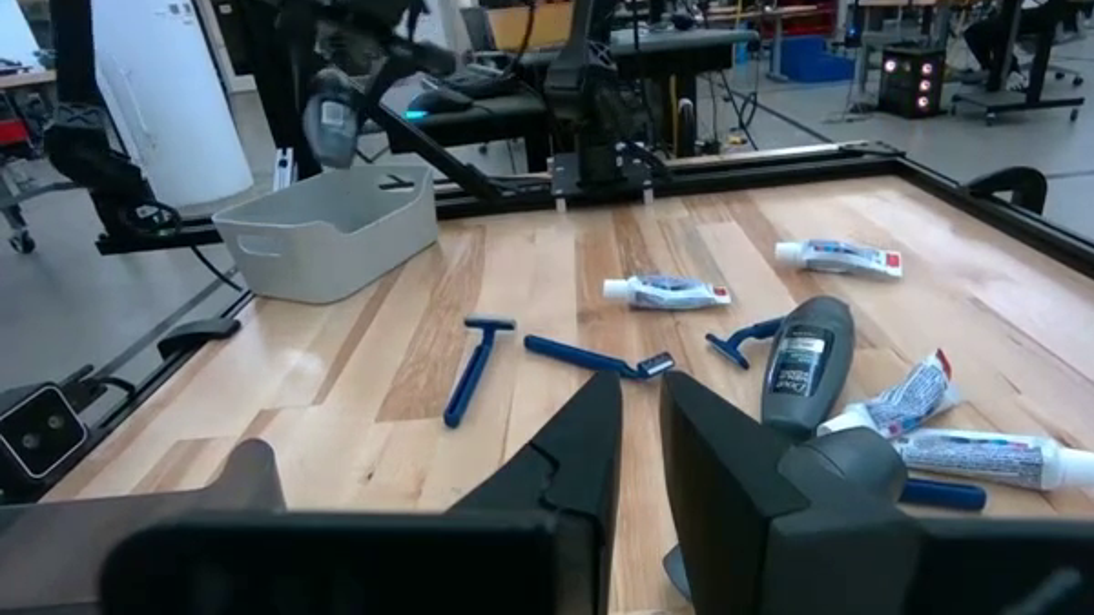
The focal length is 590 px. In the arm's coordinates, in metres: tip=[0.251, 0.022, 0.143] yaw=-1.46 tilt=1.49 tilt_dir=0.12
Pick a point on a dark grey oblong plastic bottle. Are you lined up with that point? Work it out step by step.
Dark grey oblong plastic bottle: at (808, 365)
Going straight down, the gripper lands: below the image
Error right in the image: about 0.102 m
Error up in the image: about 0.191 m
Image right, in the arm's axes = (cos(yaw), sin(yaw)) = (cos(-1.46), sin(-1.46)) = (0.111, -0.994)
Image up, in the arm's axes = (-sin(yaw), cos(yaw)) = (0.994, 0.111)
Move = error right * image right + error up * image up = 0.102 * (0.111, -0.994) + 0.191 * (0.994, 0.111) = (0.201, -0.080) m
Goal = tip + move = (0.251, 0.022) + (0.201, -0.080) = (0.452, -0.058) m
Distance to move = sqrt(0.201^2 + (-0.080)^2) = 0.216 m
Lined up (within 0.02 m)? 0.216 >= 0.02, so no
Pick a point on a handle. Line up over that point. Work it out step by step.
Handle: at (557, 351)
Going straight down, the gripper lands: below the image
Error right in the image: about -0.047 m
Error up in the image: about 0.280 m
Image right, in the arm's axes = (cos(yaw), sin(yaw)) = (cos(-1.46), sin(-1.46)) = (0.111, -0.994)
Image up, in the arm's axes = (-sin(yaw), cos(yaw)) = (0.994, 0.111)
Move = error right * image right + error up * image up = -0.047 * (0.111, -0.994) + 0.280 * (0.994, 0.111) = (0.273, 0.078) m
Goal = tip + move = (0.251, 0.022) + (0.273, 0.078) = (0.524, 0.100) m
Distance to move = sqrt(0.273^2 + 0.078^2) = 0.284 m
Already lined up (within 0.02 m)? 0.284 >= 0.02, so no
